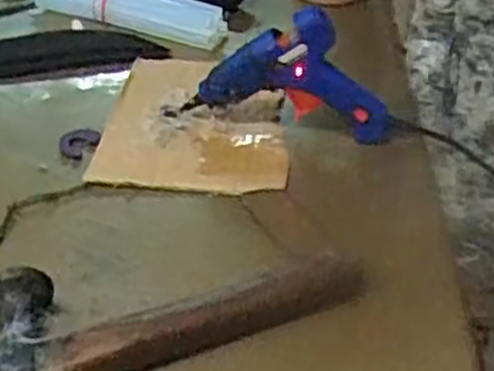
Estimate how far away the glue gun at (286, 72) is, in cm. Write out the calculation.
Edges: (182, 105), (386, 140)
Actual span ≈ 14.3 cm
Apparent span = √((386 − 182)² + (140 − 105)²) = 207 px
Focal length ≈ 770 px
Distance from the camera = focal length × actual span ÷ apparent span = 770 × 14.3 ÷ 207 = 53.2 cm
